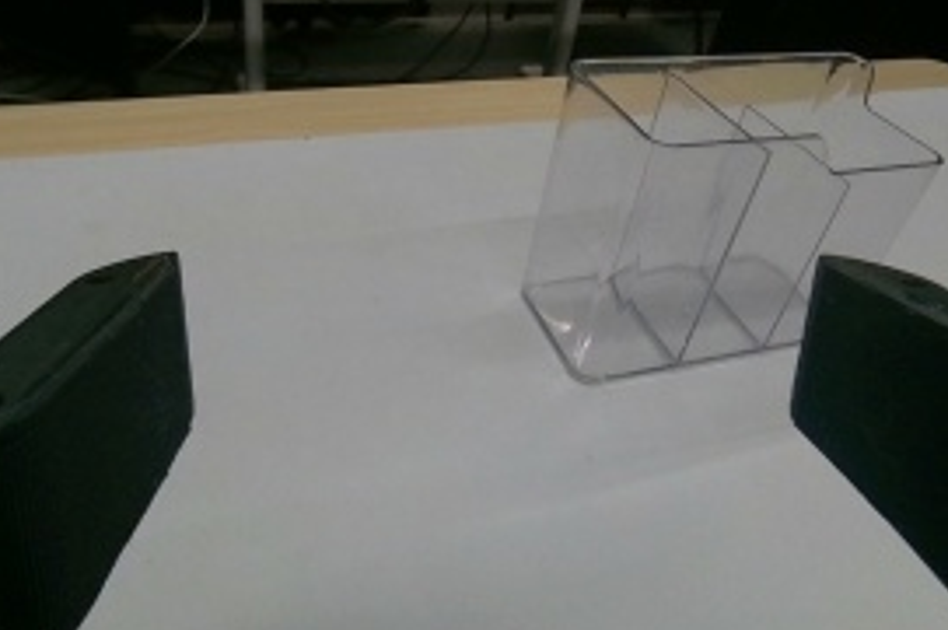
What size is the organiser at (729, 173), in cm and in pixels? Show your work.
Real span ≈ 13.2 cm
Edge pixels: (538, 222), (912, 210)
Apparent span = √((912 - 538)² + (222 - 210)²) = 374 px
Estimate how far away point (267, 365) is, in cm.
27.5
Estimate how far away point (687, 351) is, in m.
0.297
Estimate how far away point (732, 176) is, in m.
0.243
